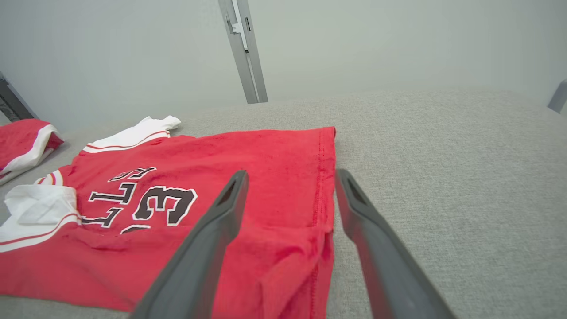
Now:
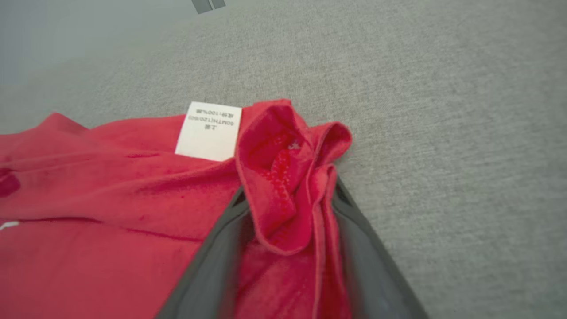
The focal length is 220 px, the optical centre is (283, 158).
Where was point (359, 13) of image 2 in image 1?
[352, 132]
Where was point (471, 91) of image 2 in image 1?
[399, 186]
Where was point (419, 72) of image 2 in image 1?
[376, 173]
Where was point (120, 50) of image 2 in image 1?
[200, 122]
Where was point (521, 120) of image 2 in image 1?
[418, 203]
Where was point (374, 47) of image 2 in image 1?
[357, 155]
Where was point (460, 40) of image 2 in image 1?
[401, 159]
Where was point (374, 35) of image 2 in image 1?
[358, 148]
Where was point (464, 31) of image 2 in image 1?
[405, 154]
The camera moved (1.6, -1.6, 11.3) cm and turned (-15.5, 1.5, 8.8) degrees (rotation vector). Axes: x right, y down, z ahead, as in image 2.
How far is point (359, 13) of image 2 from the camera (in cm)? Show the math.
Match in image 1: (352, 132)
Lens distortion: small
With the camera's turn undone = (352, 132) rotated by (15.5, -1.5, -8.8) degrees = (341, 58)
Parallax in y = 58 - 13 = 45 px
Pixels from centre = 58 - 158 = -100 px
Depth = (focal length · move down - pixels from centre · move ahead) / parallax = (220 · (-1.6) - (-100) · 11.3) / 45 = (-352 - (-1130)) / 45 = 778 / 45 = 17.3 cm
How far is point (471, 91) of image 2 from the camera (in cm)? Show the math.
Match in image 1: (399, 186)
Lens distortion: small
With the camera's turn undone = (399, 186) rotated by (15.5, -1.5, -8.8) degrees = (392, 109)
Parallax in x = 392 - 471 = -79 px
Pixels from centre = 392 - 283 = 109 px
Depth = (focal length · move right - pixels from centre · move ahead) / parallax = (220 · 1.6 - 109 · 11.3) / (-79) = (352 - 1231.7) / (-79) = -879.7 / (-79) = 11.1 cm
